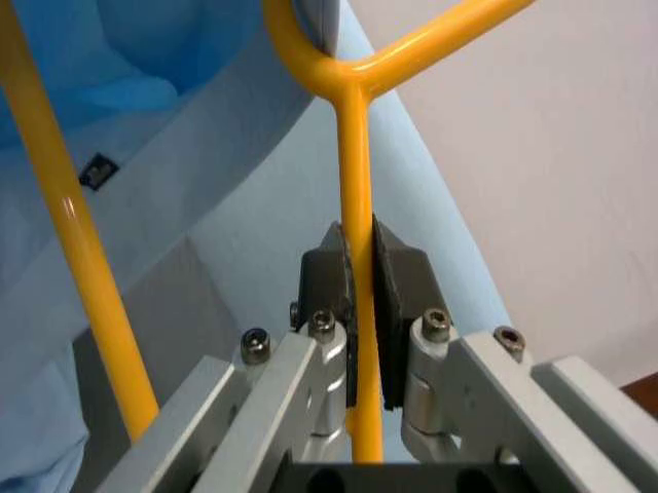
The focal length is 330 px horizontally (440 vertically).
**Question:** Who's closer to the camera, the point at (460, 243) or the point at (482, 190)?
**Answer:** The point at (460, 243).

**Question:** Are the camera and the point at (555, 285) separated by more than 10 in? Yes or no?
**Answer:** Yes.

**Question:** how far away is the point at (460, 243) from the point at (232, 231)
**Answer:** 14.2 in.

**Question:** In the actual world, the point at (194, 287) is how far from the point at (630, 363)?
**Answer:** 29.4 in.

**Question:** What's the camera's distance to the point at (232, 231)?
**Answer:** 21.9 in.

